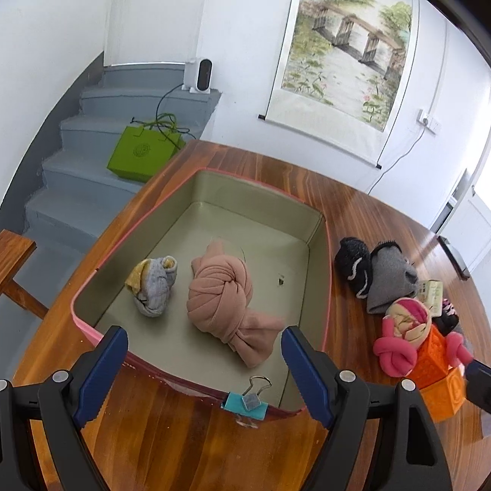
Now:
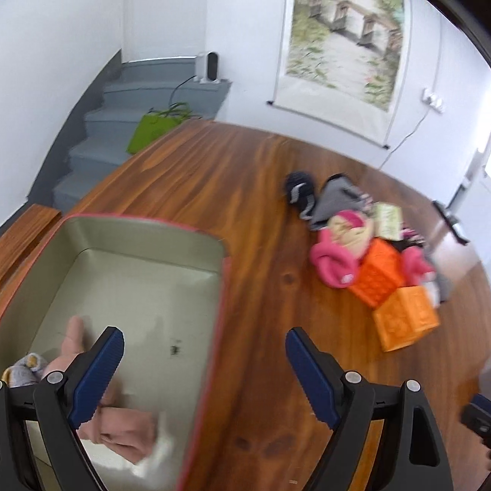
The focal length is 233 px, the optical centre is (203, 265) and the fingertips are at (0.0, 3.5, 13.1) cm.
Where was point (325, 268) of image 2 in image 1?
[388, 361]
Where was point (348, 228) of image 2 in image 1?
[412, 322]
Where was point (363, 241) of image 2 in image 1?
[424, 336]
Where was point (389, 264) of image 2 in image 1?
[438, 352]
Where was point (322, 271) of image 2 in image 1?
[383, 363]
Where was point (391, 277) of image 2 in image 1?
[439, 366]
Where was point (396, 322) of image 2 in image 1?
[438, 404]
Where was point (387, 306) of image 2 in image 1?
[431, 389]
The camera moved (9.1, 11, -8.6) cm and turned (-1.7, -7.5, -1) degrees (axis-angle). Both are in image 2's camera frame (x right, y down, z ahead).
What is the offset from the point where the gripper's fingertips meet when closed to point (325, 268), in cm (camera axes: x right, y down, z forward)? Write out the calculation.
Same point in image 1: (388, 361)
Lens distortion: too large to triangulate
Depth by eye: about 24.6 cm
Right of the camera: about 14.3 cm
Down from the camera: about 0.4 cm
From the fingertips = (right, down, depth) - fingertips = (14.3, 0.4, 24.6) - (0.0, 3.5, 13.1) = (14.3, -3.1, 11.5) cm
Between the fingers? no
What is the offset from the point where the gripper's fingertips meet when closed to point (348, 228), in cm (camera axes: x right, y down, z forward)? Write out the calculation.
Same point in image 1: (412, 322)
Lens distortion: too large to triangulate
Depth by eye: about 23.8 cm
Right of the camera: about 17.4 cm
Down from the camera: about -4.5 cm
From the fingertips = (right, down, depth) - fingertips = (17.4, -4.5, 23.8) - (0.0, 3.5, 13.1) = (17.4, -8.0, 10.7) cm
Between the fingers? no
